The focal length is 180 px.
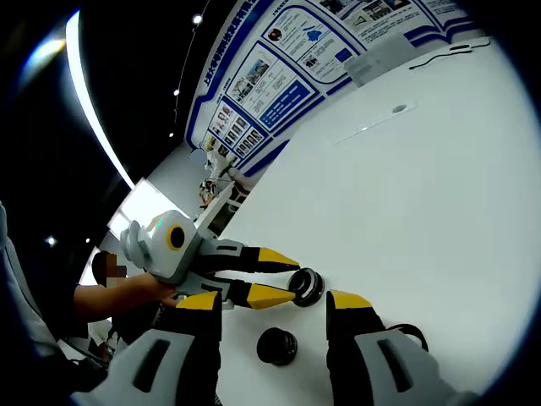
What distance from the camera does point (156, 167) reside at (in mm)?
3568

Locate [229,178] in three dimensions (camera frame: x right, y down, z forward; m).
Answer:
(-0.589, -0.420, 2.298)

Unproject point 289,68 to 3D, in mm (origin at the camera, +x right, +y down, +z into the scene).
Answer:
(189, -1712, 1656)

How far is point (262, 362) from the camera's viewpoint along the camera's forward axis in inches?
5.74

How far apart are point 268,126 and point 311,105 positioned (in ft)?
2.744

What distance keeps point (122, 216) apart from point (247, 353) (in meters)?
4.402

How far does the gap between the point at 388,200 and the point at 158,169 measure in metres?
4.584

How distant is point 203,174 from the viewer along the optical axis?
4.052m

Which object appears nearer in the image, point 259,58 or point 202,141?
point 259,58

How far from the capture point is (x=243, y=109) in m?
2.496

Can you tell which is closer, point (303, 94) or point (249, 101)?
point (303, 94)

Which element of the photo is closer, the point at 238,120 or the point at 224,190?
the point at 224,190

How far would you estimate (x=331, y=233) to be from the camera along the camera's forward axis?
0.739ft

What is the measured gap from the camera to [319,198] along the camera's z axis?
12.23 inches

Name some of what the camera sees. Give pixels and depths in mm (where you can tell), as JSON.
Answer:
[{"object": "wheel", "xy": [309, 286], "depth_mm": 166}, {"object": "ring", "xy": [412, 335]}]

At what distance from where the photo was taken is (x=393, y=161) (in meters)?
0.210

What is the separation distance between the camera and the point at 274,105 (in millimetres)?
2225

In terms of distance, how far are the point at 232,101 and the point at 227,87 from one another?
25.3 cm
